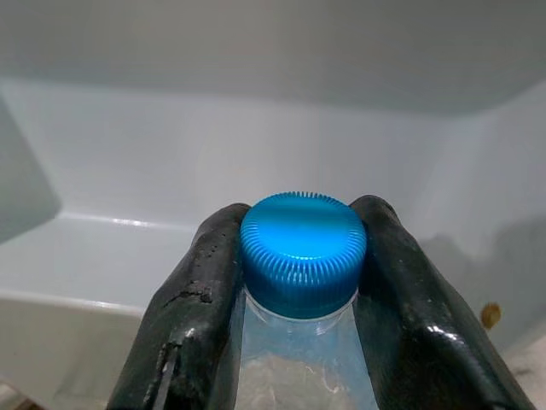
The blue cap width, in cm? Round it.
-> 3cm
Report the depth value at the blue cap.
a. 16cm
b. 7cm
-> b
